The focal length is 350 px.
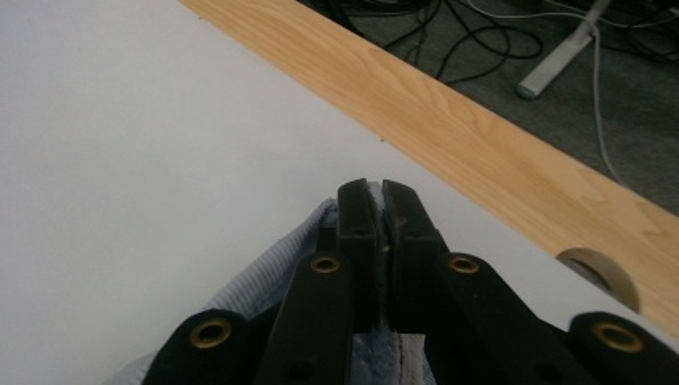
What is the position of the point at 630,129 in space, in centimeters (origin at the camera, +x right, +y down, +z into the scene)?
(93.4, -20.1, 110.7)

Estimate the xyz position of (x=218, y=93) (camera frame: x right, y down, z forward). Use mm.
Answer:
(-87, -71, 252)

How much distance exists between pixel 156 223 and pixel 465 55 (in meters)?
1.33

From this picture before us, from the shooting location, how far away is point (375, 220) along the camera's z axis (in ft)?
0.29

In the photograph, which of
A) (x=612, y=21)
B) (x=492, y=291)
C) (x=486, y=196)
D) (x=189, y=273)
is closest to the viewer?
(x=492, y=291)

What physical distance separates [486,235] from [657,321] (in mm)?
107

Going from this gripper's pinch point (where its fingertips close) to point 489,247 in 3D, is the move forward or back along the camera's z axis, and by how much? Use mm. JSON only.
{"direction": "forward", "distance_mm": 83}

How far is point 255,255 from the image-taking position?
18.7 centimetres

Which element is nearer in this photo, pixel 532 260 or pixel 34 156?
pixel 532 260

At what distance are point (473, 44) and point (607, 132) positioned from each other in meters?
0.55

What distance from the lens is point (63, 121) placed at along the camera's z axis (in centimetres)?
23.4

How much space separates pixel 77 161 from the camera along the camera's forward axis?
21.7 centimetres

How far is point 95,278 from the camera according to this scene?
0.18 metres

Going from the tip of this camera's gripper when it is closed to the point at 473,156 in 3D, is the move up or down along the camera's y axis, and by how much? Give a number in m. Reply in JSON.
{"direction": "up", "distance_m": 0.033}

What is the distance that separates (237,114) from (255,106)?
0.045 ft

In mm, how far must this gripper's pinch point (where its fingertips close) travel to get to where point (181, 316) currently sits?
117

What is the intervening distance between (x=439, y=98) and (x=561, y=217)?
127mm

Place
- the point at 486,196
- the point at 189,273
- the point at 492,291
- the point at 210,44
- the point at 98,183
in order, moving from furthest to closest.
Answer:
1. the point at 210,44
2. the point at 486,196
3. the point at 98,183
4. the point at 189,273
5. the point at 492,291

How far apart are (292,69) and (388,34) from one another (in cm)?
116.3

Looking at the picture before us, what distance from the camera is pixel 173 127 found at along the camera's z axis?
23.4 cm

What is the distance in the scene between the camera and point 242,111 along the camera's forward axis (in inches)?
9.60

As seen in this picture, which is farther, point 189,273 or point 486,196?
point 486,196

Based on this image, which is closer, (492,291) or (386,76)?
(492,291)

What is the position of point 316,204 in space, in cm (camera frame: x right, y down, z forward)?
(-1.3, 0.7, 20.5)

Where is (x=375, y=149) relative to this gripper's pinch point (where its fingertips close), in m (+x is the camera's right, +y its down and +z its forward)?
(0.015, -0.034, 0.117)

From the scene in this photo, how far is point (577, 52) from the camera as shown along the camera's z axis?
1.26 metres

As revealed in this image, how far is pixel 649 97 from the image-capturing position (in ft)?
3.90
